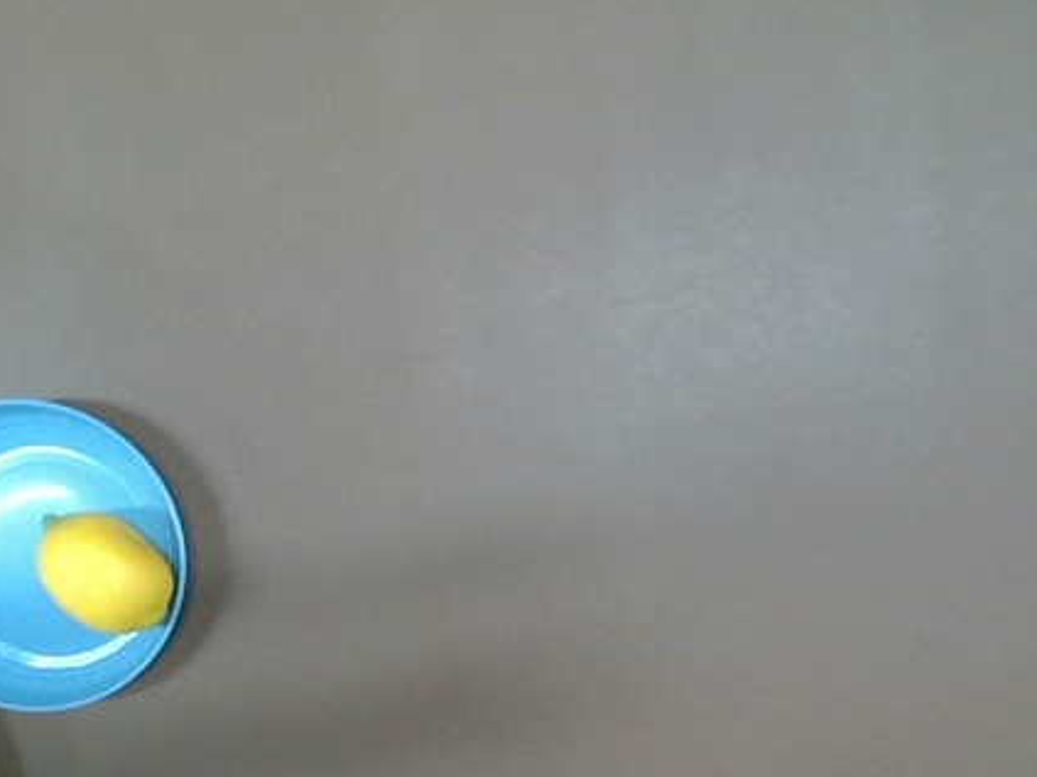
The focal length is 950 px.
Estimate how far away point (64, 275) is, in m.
0.59
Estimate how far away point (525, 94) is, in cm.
58.0
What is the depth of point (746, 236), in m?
0.59
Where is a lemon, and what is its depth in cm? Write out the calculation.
Position in the image: (104, 574)
Endpoints: (105, 515), (105, 631)
Apparent size = 631 − 515 = 116 px
True size ≈ 6.9 cm
Distance = focal length × true size / apparent size = 950 × 6.9 / 116 = 56.5 cm
